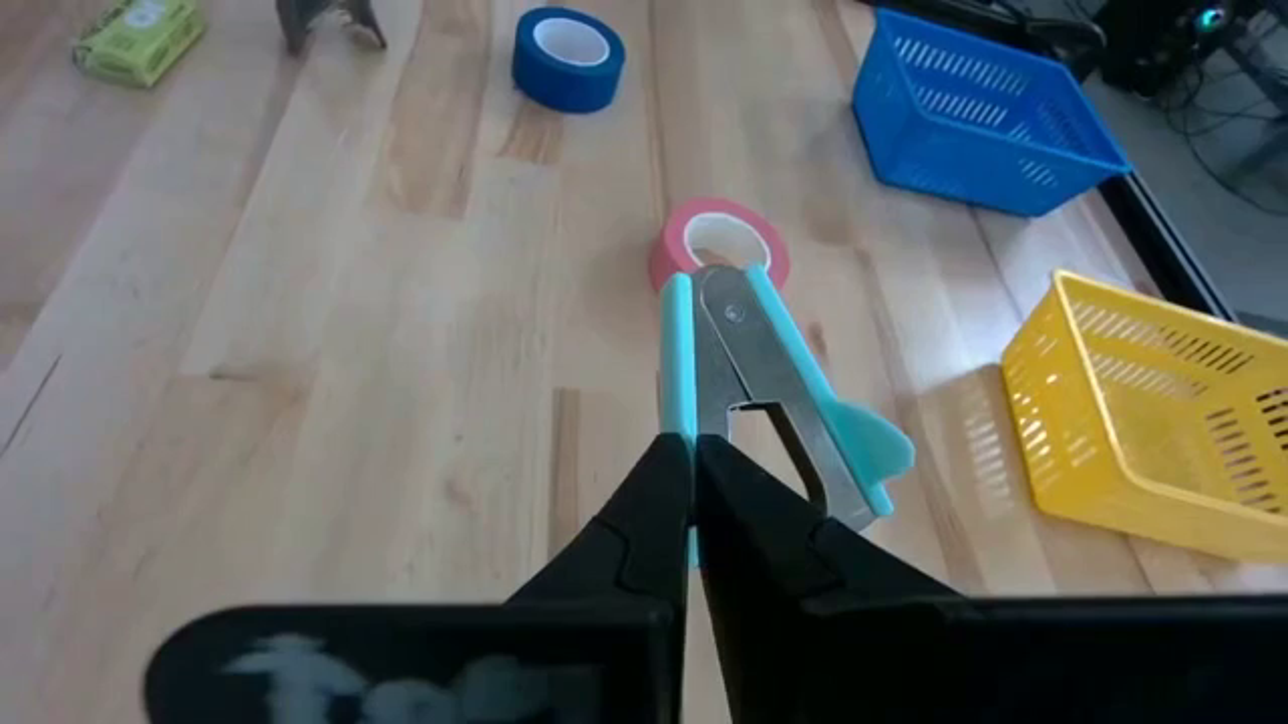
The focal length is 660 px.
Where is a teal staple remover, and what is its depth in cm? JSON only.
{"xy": [739, 365], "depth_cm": 12.5}
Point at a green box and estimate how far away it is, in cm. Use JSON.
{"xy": [145, 31], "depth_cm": 28.6}
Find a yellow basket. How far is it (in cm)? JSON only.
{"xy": [1148, 385], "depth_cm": 35.1}
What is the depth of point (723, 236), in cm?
31.9
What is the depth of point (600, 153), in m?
0.347
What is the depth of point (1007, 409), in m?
0.330
